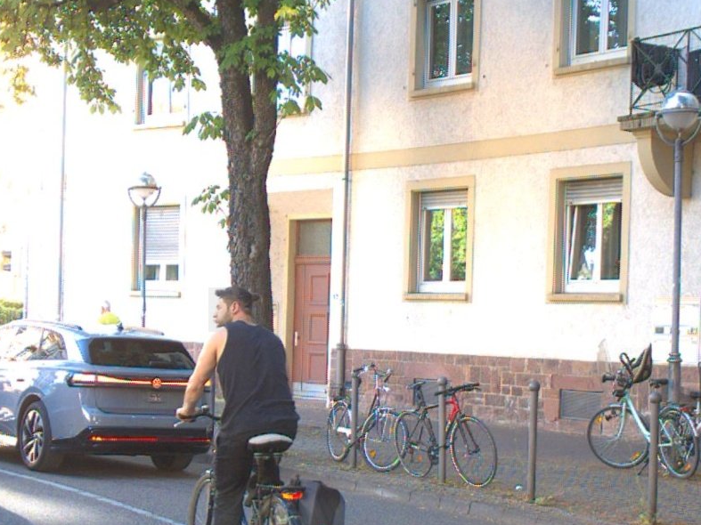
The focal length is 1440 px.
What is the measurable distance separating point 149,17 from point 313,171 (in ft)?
14.0

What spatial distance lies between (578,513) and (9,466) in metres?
6.40

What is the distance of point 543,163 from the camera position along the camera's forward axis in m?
20.8

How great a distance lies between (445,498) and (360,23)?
11897mm

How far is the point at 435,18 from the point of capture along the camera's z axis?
2297cm

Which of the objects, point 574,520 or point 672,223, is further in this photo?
point 672,223

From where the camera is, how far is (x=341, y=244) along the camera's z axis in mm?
23864

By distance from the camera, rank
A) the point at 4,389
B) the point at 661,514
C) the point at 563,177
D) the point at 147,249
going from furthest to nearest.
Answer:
the point at 147,249, the point at 563,177, the point at 4,389, the point at 661,514

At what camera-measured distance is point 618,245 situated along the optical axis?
20386 mm

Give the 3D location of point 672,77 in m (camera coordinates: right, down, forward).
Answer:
(3.93, -2.16, 17.84)

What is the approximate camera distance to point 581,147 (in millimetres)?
20191

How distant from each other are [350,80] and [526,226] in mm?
4516

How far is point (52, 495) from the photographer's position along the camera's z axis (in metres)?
12.8

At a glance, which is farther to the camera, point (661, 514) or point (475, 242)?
point (475, 242)

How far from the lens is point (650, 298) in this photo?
19.0 metres

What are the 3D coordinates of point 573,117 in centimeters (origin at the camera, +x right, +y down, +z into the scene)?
(312, -192, 2034)

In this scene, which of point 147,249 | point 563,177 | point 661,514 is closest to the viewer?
point 661,514

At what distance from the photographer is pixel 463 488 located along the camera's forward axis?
13684 millimetres

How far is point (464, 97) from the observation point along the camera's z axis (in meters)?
22.0

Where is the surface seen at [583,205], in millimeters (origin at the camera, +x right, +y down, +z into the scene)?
(3331, -760, 20687)

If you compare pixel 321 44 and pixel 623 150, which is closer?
pixel 623 150

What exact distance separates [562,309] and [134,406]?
306 inches

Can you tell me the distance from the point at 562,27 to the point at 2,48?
906 cm
